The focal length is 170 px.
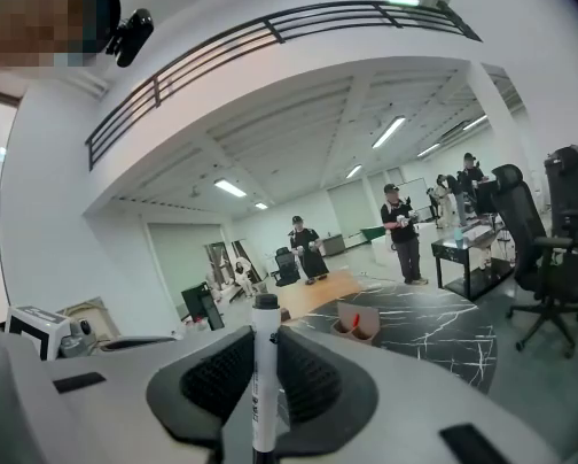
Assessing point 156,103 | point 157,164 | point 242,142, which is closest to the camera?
point 156,103

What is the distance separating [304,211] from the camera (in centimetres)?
597.5

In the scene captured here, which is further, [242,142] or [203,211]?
[203,211]

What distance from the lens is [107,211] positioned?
6.372ft

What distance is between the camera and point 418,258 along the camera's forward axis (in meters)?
2.689

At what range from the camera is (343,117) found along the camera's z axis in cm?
255.9

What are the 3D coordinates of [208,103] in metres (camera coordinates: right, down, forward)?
(-0.709, -1.201, 1.291)

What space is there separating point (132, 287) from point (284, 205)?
489.5 centimetres

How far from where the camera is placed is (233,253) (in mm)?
5409

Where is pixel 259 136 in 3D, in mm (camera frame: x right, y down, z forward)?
(-413, -1460, 2423)

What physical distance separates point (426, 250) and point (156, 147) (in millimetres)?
5326

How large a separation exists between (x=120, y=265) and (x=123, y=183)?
1.391 m

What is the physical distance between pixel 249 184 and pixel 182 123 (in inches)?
103.82

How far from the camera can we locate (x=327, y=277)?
2.343m

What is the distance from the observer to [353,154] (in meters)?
4.585

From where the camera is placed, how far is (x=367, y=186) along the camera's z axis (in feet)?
19.685

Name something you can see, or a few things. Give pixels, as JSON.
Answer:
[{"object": "marker", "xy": [265, 387]}]
